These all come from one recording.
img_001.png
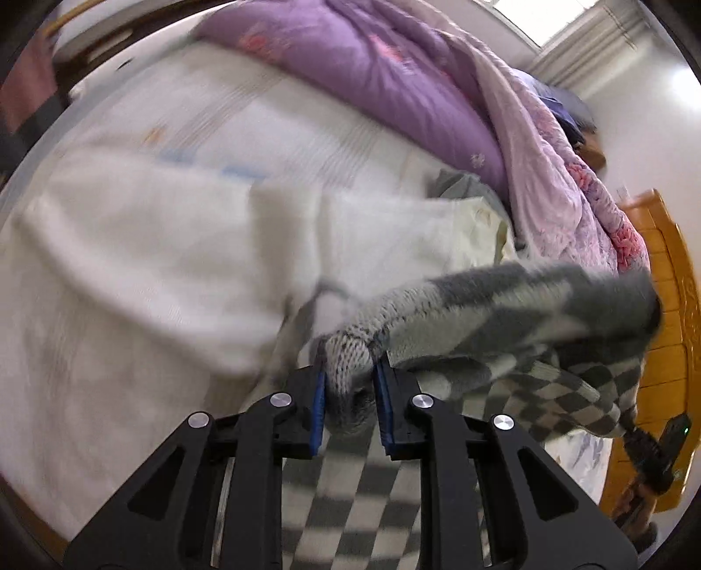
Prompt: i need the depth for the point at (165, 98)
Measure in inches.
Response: 9.7 in.

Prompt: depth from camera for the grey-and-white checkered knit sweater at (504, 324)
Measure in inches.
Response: 4.9 in.

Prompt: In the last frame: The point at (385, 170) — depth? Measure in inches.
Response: 14.2 in.

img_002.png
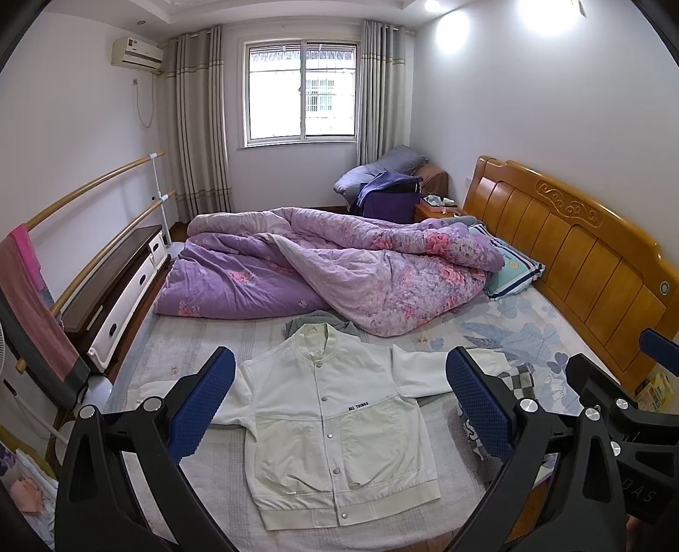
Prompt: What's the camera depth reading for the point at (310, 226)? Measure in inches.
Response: 56.0 in.

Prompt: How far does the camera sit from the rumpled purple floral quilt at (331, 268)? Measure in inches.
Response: 42.1 in.

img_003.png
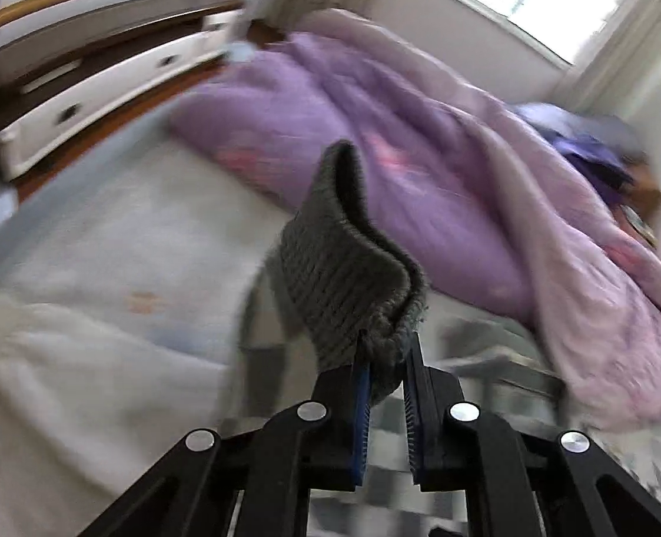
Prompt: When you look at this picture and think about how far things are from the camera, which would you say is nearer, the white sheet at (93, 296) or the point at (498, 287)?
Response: The white sheet at (93, 296).

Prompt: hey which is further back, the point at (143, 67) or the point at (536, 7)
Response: The point at (536, 7).

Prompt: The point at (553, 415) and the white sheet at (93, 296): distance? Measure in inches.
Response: 26.1 in.

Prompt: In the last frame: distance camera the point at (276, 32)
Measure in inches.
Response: 93.5 in.

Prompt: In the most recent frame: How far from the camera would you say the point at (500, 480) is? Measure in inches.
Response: 2.1 in.

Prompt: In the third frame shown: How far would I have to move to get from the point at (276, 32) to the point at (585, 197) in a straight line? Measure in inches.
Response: 100.6 in.

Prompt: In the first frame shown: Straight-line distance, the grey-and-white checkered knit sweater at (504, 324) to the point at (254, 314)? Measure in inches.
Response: 7.2 in.

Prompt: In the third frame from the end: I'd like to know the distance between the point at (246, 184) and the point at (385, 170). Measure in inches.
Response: 8.0 in.

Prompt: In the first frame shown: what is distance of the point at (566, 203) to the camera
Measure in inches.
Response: 17.9 in.

